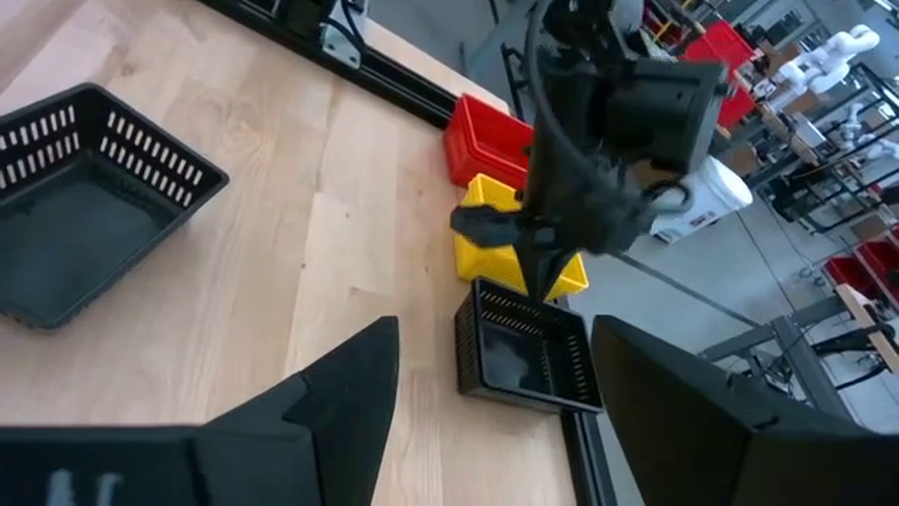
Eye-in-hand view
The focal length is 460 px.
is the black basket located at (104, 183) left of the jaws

yes

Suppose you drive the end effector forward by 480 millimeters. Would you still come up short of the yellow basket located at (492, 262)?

no

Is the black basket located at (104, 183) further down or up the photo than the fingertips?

The black basket located at (104, 183) is further up in the photo.

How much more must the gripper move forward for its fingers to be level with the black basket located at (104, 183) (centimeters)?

23.1 centimeters along the approach axis.

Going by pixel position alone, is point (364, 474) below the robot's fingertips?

Yes.

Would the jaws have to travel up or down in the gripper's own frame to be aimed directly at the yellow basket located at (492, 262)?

Shift down.

